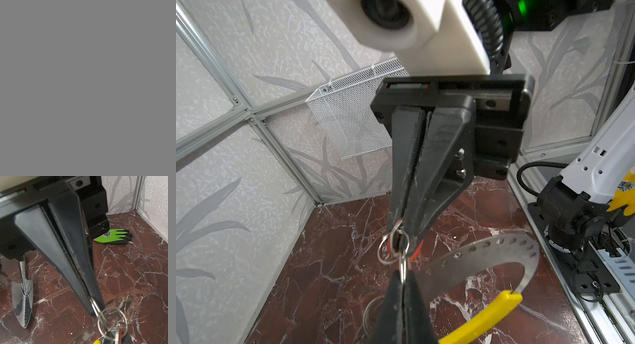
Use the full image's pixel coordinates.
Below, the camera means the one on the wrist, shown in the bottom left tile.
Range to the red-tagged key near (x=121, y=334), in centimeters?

I'd say 8.4 cm.

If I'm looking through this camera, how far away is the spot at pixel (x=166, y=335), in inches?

Close to 16.3 in.

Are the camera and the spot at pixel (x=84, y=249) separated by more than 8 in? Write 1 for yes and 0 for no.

0

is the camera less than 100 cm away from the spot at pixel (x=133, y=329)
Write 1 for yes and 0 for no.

1

